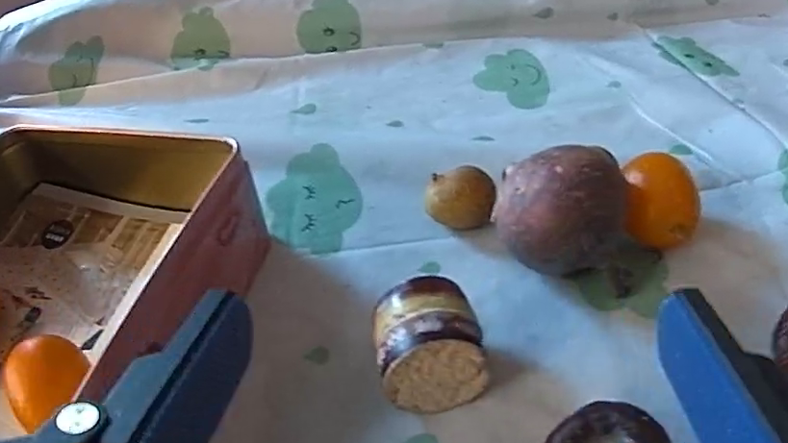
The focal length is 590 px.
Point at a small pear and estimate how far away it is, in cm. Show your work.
Location: (460, 197)
Edge pixels: (452, 230), (468, 164)
Apparent size = sqrt((468 - 452)**2 + (230 - 164)**2) = 68 px
Actual size ~ 2.7 cm
Depth = focal length * actual size / apparent size = 590 * 2.7 / 68 = 23.4 cm
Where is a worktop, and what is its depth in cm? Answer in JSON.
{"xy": [565, 57], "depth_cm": 36.1}
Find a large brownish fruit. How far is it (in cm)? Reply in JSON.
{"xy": [565, 208], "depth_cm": 18.9}
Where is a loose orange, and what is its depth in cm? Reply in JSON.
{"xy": [662, 200], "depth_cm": 20.8}
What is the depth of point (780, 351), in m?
0.152
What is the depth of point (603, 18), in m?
0.401
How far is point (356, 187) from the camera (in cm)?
26.2
